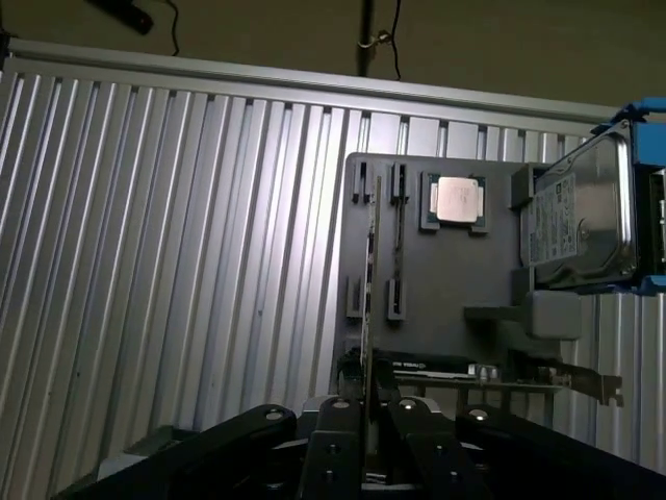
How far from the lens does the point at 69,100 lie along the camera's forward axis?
0.421 meters

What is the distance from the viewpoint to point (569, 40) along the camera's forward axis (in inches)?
50.80

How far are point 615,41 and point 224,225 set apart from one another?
4.917 feet

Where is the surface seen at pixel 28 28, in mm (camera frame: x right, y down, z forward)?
(-428, -319, 572)

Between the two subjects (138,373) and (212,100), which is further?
(212,100)

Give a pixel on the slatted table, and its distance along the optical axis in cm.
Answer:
(156,261), 39.0 cm

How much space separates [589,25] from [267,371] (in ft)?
5.042

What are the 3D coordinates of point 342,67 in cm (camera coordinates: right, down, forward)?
(3.3, -57.6, 125.3)

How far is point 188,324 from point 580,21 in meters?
1.548

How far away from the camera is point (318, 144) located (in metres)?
0.411

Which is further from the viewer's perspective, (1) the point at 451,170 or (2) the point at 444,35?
(2) the point at 444,35

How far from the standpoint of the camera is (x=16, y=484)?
0.353 m

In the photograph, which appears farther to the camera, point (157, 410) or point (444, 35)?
point (444, 35)

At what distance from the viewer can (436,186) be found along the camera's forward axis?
37.8cm

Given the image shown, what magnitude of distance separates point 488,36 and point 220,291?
1305 millimetres

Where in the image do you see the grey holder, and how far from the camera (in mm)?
(447, 301), 373 mm

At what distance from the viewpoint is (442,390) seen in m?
0.373

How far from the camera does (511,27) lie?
129.8cm

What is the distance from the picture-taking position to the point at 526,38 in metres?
1.289
